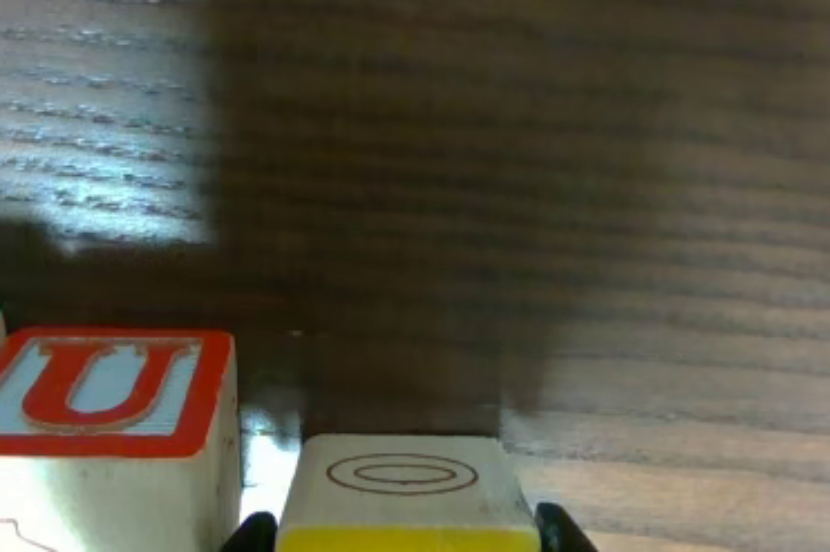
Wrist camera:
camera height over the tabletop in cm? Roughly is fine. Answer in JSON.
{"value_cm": 9}
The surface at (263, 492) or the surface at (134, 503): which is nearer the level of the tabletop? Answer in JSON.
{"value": "surface at (263, 492)"}
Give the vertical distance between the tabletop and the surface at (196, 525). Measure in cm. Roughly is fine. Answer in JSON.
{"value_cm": 3}
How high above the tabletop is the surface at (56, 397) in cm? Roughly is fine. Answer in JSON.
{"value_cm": 2}
